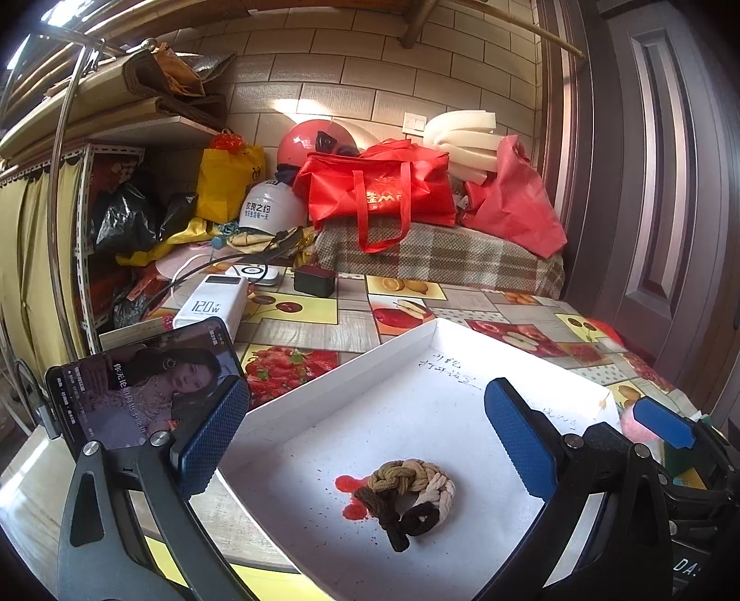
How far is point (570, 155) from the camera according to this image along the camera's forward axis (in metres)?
0.68

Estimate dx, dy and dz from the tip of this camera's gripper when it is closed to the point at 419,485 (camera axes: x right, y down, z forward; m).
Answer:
(0.034, 0.079, 0.020)

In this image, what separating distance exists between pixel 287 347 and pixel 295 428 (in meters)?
0.14

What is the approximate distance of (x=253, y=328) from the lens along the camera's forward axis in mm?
342

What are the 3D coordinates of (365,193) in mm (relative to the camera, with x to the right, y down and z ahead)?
(-2, -259, 641)

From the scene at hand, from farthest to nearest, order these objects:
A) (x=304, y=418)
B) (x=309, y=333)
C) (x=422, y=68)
(x=422, y=68) > (x=309, y=333) > (x=304, y=418)

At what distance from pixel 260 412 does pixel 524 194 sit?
80.1 cm

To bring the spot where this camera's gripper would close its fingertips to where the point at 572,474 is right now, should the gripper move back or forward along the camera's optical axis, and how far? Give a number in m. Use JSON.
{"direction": "back", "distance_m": 0.082}

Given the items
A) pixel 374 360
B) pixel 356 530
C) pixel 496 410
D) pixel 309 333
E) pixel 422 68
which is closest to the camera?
pixel 496 410

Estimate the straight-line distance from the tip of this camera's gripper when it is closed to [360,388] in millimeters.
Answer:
128

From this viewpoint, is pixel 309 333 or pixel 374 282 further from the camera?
pixel 374 282

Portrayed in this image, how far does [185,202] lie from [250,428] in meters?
0.79

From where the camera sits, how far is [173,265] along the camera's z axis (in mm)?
684

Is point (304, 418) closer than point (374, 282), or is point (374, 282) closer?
point (304, 418)

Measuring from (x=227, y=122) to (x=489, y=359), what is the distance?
1.13 meters

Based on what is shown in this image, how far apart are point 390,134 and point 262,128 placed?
18.43 inches

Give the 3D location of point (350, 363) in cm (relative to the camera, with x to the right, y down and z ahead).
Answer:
(-1.3, 5.0, 23.5)

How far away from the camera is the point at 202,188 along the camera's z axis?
67.9 centimetres

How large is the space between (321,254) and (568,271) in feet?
2.47

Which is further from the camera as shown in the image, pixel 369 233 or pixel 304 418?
pixel 369 233

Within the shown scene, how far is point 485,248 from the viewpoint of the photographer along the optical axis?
2.308 feet

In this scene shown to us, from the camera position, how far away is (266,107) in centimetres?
82.2

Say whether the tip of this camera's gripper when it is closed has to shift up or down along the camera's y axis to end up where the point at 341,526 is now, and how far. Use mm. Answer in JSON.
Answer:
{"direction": "down", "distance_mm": 96}

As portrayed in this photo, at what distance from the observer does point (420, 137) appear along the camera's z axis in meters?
0.91

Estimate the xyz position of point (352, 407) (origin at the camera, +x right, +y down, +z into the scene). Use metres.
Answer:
(-0.012, 0.091, 0.235)

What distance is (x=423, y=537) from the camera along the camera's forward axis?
12.6 centimetres

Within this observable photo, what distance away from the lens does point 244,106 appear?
80.8 cm
